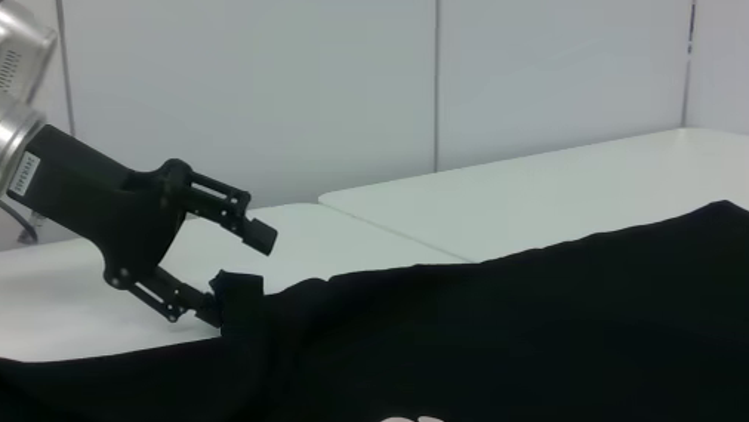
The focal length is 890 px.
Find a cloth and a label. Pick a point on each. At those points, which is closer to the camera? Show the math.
Cloth: pixel (582, 393), depth: about 47.7 cm
Label: pixel (24, 176), depth: about 54.9 cm
Compare the depths: 47.7 < 54.9
Closer: cloth
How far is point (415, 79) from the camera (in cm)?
100.8
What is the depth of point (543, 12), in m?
1.076
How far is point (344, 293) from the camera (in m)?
0.593
